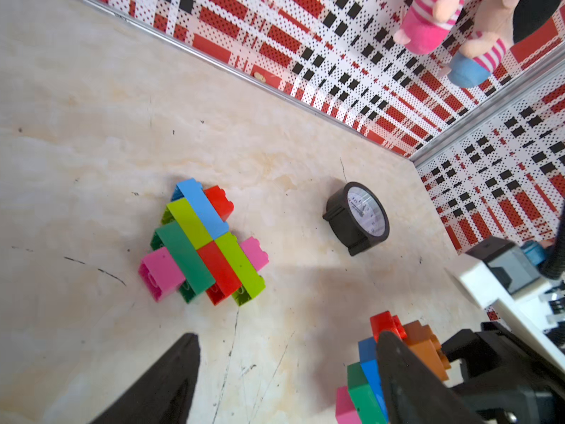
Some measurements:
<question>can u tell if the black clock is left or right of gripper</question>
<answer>right</answer>
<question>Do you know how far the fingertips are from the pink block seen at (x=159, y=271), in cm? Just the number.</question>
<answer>13.7</answer>
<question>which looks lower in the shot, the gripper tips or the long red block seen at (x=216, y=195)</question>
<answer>the gripper tips</answer>
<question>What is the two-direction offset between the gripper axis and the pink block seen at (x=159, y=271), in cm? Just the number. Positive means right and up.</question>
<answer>(-10.0, -3.8)</answer>
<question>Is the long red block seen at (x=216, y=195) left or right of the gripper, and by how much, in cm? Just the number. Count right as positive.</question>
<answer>-7.4</answer>
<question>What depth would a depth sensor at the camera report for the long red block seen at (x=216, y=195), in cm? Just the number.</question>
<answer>25.1</answer>
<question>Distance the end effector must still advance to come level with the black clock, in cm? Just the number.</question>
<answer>27.4</answer>
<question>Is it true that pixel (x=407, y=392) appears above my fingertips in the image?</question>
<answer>no</answer>
